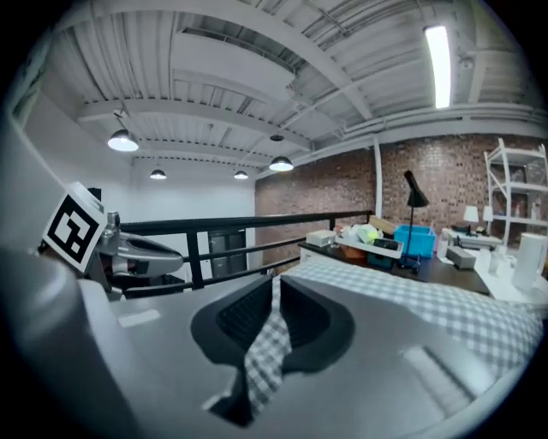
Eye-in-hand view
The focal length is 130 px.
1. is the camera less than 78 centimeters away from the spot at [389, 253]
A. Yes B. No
A
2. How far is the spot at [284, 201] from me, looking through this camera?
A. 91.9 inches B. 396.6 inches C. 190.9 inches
C
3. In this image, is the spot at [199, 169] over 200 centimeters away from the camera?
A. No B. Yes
B
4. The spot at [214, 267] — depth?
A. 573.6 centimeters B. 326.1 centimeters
A
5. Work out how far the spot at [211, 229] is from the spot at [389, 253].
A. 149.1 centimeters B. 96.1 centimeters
B
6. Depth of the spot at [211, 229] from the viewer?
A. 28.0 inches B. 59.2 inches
A
